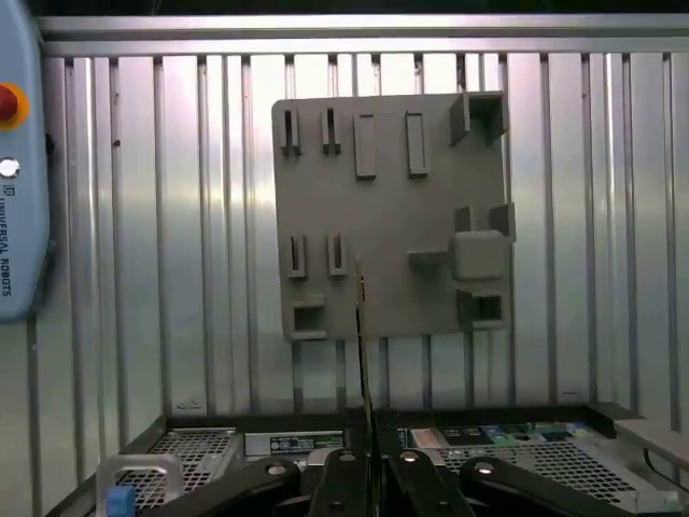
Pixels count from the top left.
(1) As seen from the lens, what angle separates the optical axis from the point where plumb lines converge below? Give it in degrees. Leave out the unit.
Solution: 1
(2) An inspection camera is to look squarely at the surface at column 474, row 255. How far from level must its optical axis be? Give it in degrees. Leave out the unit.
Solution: 82
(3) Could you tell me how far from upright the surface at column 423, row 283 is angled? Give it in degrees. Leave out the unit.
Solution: 89
